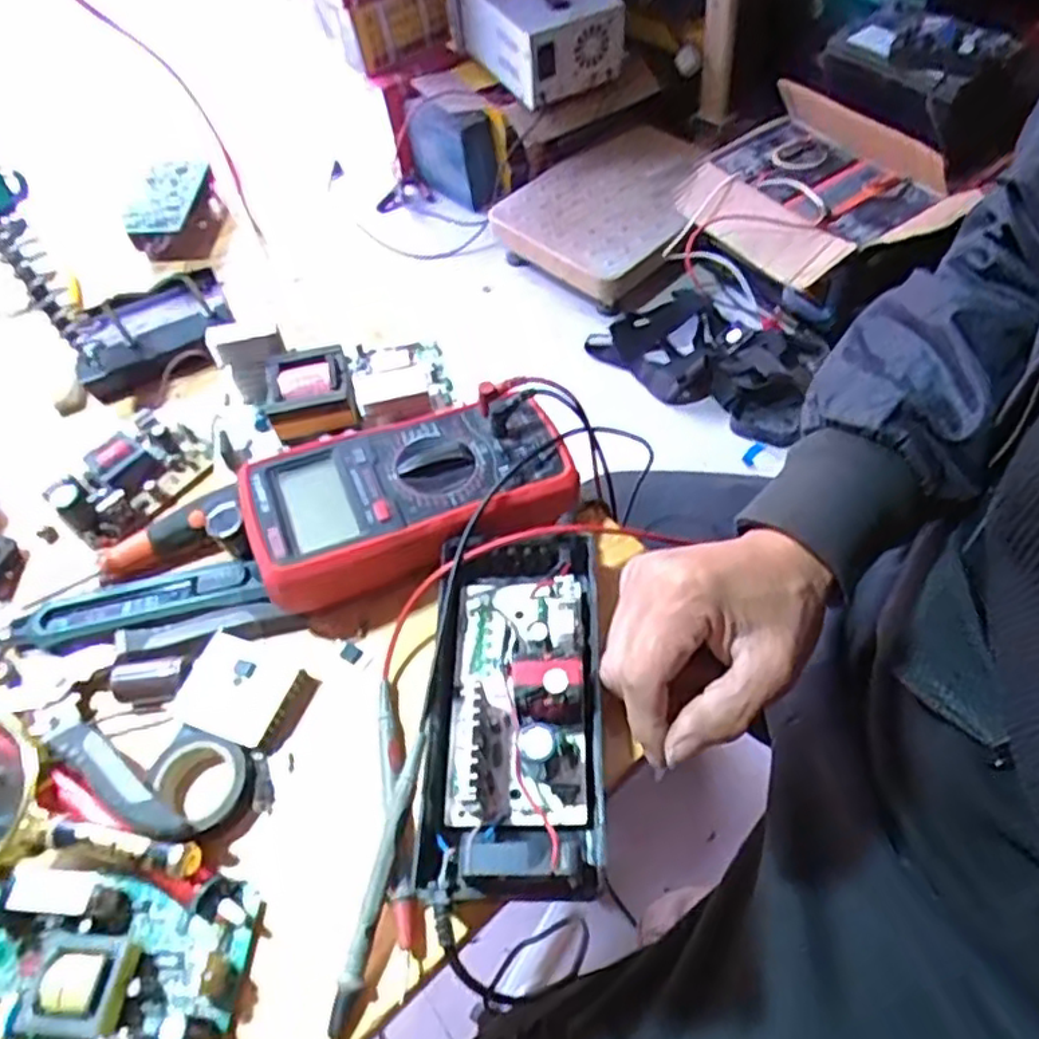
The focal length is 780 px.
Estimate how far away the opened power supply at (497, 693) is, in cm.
38.0
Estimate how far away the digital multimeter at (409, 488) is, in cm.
45.4
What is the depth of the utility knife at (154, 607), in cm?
44.7
